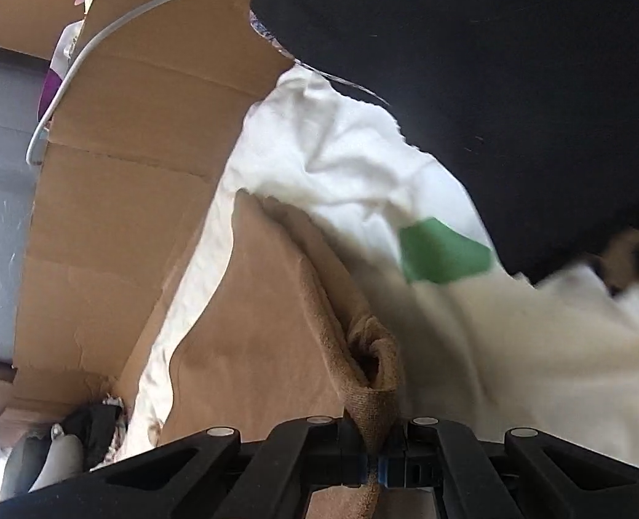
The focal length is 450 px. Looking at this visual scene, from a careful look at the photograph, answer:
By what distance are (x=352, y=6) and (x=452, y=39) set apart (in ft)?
0.18

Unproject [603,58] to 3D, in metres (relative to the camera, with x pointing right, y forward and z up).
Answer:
(0.090, 0.119, 0.068)

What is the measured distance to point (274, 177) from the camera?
38.3 cm

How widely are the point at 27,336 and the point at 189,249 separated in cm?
39.8

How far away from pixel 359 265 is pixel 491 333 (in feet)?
0.33

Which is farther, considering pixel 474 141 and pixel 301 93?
pixel 301 93

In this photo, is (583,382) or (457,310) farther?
(457,310)

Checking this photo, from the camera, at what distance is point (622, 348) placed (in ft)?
0.44

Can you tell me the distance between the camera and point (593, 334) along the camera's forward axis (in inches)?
5.65

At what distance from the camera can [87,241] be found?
574 millimetres

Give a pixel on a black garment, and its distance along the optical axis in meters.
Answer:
(561, 46), 0.129 meters

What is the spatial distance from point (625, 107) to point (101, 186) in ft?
1.74

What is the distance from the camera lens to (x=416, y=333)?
22.5 cm

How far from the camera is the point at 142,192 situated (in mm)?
529

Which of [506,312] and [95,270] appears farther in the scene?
[95,270]

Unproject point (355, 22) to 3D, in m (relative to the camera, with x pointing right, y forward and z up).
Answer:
(0.014, 0.188, 0.108)

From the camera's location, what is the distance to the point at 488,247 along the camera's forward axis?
0.20 m

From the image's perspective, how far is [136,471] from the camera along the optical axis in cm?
7.4

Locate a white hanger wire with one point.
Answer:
(127, 18)
